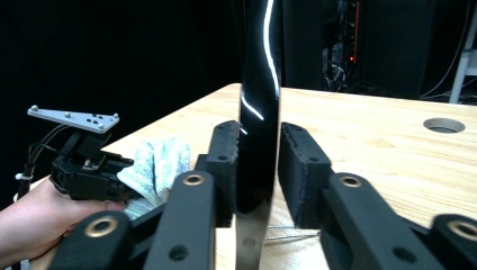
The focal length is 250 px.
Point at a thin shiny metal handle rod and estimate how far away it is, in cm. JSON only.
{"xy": [259, 120], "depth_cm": 8.3}
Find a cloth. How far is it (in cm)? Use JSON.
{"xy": [163, 154], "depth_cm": 29.9}
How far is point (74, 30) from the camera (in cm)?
85.5
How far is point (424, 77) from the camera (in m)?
1.497
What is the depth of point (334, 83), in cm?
186.0
